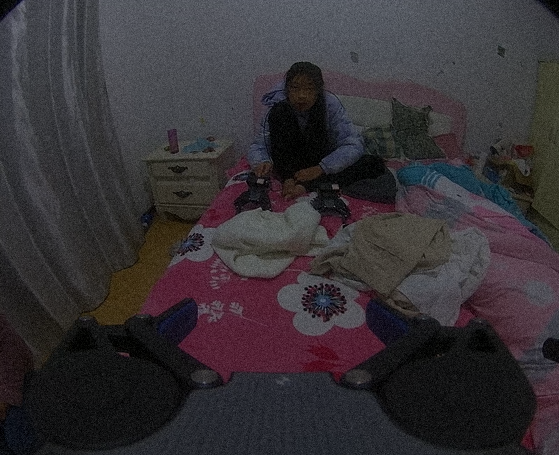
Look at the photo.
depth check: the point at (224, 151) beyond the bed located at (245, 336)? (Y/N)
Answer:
Y
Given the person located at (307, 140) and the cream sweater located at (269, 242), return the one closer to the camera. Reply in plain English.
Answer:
Out of the person located at (307, 140) and the cream sweater located at (269, 242), closest to the camera is the cream sweater.
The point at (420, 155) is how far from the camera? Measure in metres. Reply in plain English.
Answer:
From the viewpoint of this photo, the point at (420, 155) is 1.283 m away.
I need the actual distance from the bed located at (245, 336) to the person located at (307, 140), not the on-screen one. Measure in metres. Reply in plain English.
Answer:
The Euclidean distance from the bed located at (245, 336) to the person located at (307, 140) measures 0.943 m.
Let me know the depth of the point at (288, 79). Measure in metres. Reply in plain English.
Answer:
The z-distance from the camera to the point at (288, 79) is 0.969 m.
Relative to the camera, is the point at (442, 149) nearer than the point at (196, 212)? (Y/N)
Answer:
Y
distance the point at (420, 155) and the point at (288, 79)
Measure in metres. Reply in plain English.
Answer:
Measured in 3D, the distance from the point at (420, 155) to the point at (288, 79) is 0.861 m.
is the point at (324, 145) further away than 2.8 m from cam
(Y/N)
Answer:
N
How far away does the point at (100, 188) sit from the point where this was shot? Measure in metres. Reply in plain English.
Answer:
In this image, the depth of the point at (100, 188) is roughly 1.195 m.
